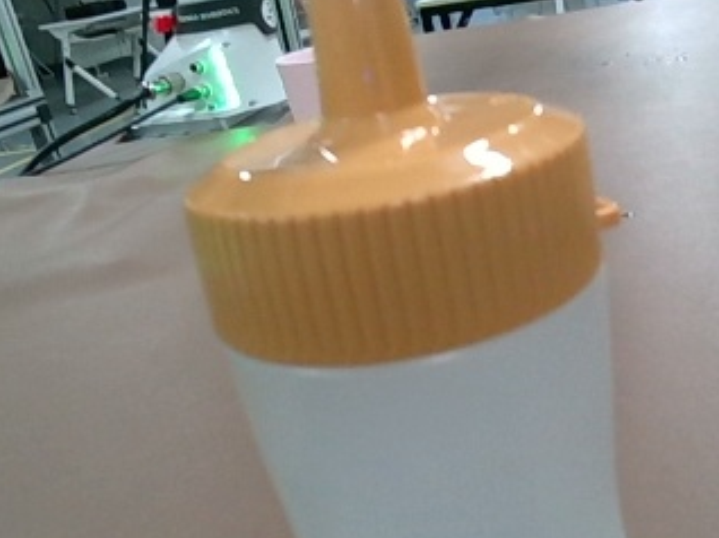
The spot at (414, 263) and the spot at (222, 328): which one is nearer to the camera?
the spot at (414, 263)
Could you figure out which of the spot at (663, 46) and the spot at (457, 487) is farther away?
the spot at (663, 46)
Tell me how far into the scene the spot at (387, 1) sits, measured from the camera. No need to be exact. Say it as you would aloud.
ten centimetres
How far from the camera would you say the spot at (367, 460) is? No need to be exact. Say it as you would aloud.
ten centimetres
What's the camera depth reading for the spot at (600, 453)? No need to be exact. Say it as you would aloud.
twelve centimetres
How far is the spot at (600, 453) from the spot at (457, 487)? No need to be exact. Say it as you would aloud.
three centimetres
